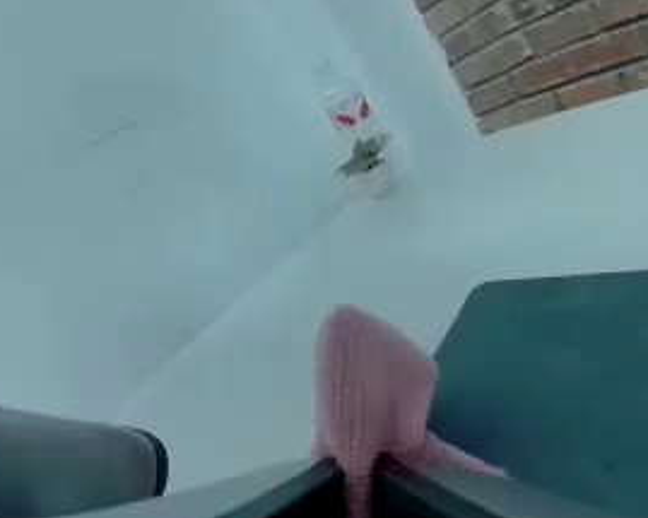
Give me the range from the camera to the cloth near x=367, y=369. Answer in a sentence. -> In camera coordinates, the cloth near x=367, y=369 has a depth of 10.0 cm.
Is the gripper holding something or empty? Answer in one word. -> Holding
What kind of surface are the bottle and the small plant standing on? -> A plain white surface
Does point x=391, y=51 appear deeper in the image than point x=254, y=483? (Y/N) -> Y
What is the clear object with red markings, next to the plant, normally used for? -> Holding a drink
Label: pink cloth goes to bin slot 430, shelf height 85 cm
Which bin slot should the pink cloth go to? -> Slot 430
